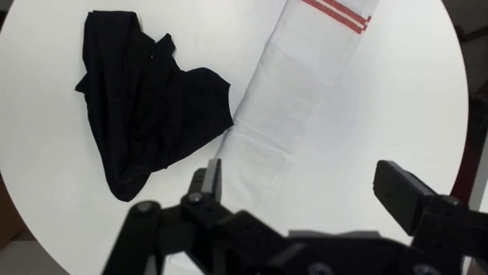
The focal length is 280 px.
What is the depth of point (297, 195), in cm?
56.7
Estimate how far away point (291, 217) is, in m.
0.582
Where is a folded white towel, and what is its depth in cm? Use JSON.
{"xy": [289, 88], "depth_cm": 49.8}
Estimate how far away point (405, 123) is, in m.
0.522
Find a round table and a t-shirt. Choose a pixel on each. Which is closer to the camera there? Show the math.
Round table: at (404, 122), depth ≈ 52.1 cm
T-shirt: at (129, 111), depth ≈ 40.3 cm
Depths: 40.3 < 52.1
Answer: t-shirt
